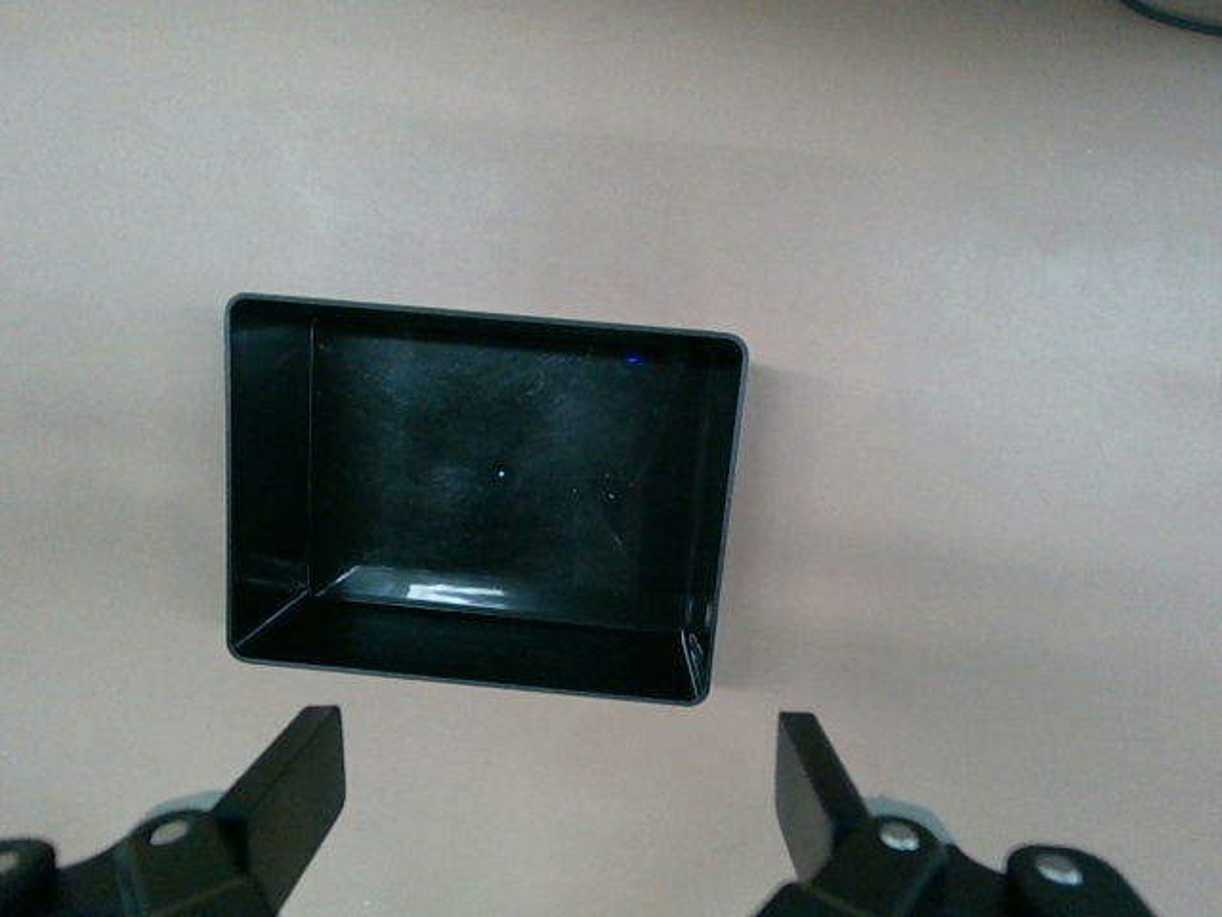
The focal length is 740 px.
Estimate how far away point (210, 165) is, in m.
0.54
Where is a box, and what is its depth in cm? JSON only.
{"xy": [478, 497], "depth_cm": 56.9}
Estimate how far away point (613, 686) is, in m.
0.50
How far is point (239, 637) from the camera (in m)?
0.50
